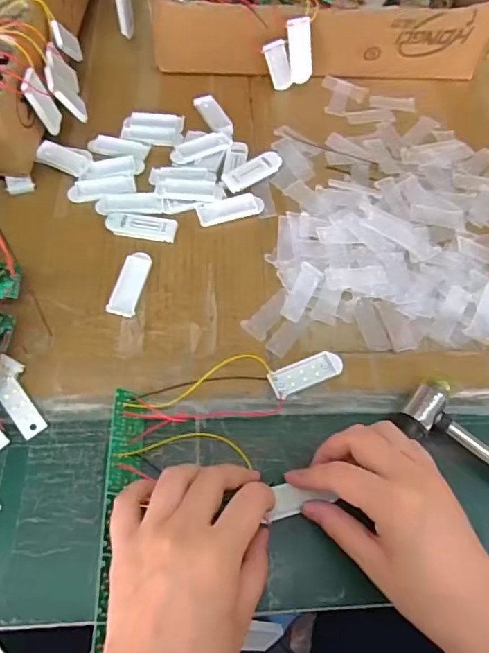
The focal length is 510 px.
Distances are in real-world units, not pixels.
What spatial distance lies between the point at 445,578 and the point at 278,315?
21.0cm

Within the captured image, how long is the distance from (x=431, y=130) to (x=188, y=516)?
44.9 centimetres

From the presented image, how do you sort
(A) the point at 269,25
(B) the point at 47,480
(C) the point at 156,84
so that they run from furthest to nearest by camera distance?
(C) the point at 156,84, (A) the point at 269,25, (B) the point at 47,480

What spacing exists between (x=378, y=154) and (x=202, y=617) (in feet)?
1.373

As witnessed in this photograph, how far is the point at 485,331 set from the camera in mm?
404

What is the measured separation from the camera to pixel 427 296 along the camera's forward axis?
407mm

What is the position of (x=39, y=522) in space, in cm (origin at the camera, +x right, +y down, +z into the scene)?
(-13.2, 12.6, 32.7)

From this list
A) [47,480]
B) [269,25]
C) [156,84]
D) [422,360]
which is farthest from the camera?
[156,84]

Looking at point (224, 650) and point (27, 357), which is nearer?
point (224, 650)

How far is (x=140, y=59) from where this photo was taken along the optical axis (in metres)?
0.552

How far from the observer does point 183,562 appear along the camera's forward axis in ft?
0.850

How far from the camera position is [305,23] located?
47.1 centimetres

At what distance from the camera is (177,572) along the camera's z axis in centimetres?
25.7

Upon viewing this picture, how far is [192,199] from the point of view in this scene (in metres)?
0.441

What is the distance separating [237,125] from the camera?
1.670 feet

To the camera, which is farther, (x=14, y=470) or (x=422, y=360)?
(x=422, y=360)

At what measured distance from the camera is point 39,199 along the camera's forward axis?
0.439m

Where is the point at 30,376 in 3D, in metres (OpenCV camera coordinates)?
(-0.154, 0.036, 0.366)

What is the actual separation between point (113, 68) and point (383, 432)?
1.534 feet

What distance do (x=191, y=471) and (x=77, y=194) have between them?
270 millimetres

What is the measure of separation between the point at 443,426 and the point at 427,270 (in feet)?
0.431

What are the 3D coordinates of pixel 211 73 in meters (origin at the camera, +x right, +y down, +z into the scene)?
(-0.035, -0.270, 0.543)

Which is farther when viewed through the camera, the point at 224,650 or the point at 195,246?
the point at 195,246
